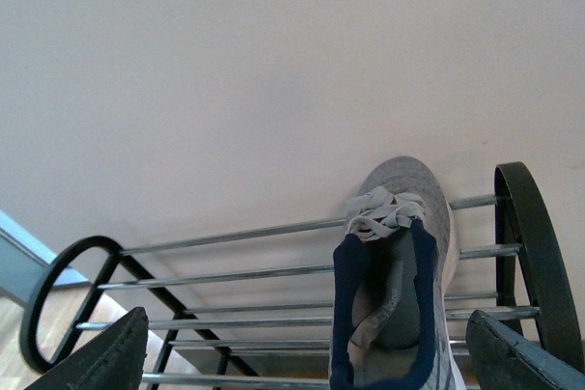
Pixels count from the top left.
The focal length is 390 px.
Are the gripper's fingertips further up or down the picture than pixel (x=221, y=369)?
up

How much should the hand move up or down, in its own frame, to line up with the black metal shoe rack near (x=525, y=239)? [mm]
down by 60 mm

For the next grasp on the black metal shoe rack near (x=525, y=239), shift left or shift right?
right

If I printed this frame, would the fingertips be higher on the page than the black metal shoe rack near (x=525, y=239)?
no

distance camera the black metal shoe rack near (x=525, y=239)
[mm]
~253 mm

